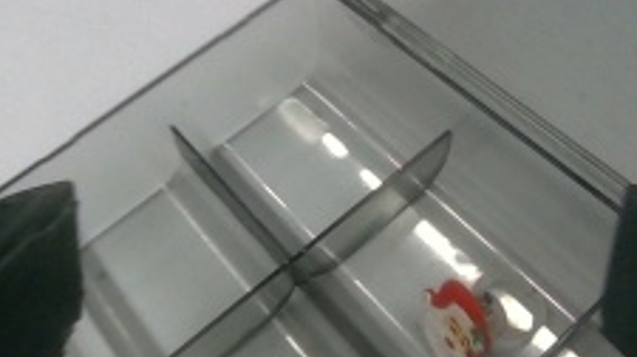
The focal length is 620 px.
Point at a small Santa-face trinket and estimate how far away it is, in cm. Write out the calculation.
Position in the image: (457, 315)
Endpoints: (423, 327), (488, 327)
Apparent size = 488 − 423 = 65 px
Real size ≈ 1.7 cm
Distance = focal length × real size ÷ apparent size = 620 × 1.7 ÷ 65 = 16.2 cm
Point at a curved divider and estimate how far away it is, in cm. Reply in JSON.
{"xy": [210, 344], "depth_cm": 16.3}
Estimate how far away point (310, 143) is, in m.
0.209
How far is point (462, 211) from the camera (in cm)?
18.6
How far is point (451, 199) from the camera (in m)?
0.189
